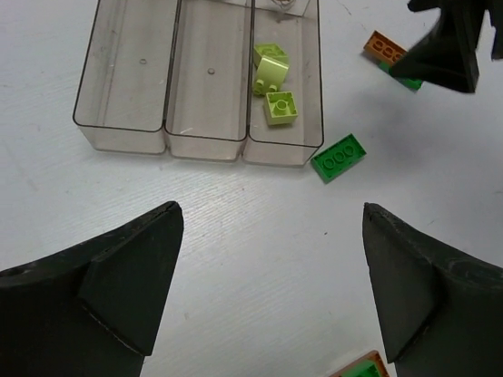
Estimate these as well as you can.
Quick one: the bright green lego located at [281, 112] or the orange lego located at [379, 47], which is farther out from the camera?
the orange lego
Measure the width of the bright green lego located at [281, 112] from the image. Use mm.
37 millimeters
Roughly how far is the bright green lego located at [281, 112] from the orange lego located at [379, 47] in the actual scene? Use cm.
17.9 centimeters
